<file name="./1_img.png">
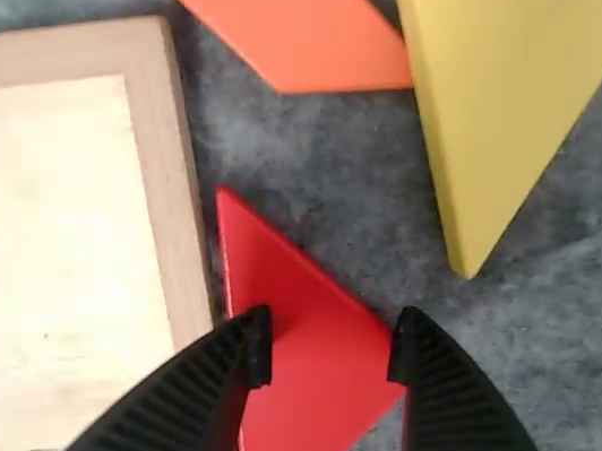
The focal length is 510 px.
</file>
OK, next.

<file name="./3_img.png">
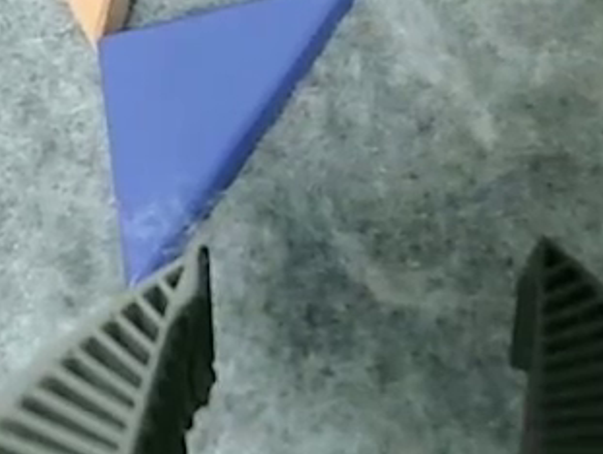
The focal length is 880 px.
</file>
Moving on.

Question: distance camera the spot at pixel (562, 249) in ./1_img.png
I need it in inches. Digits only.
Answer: 5.0

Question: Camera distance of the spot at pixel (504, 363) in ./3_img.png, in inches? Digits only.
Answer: 5.1

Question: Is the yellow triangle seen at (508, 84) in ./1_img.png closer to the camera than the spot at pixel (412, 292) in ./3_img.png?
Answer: Yes

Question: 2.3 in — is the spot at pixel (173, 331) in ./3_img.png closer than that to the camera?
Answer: No

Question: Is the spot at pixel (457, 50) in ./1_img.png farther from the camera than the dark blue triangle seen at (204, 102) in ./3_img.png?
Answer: No

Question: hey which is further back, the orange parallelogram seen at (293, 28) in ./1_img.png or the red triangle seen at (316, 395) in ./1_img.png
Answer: red triangle

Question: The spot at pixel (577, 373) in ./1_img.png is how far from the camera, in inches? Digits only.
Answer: 5.4

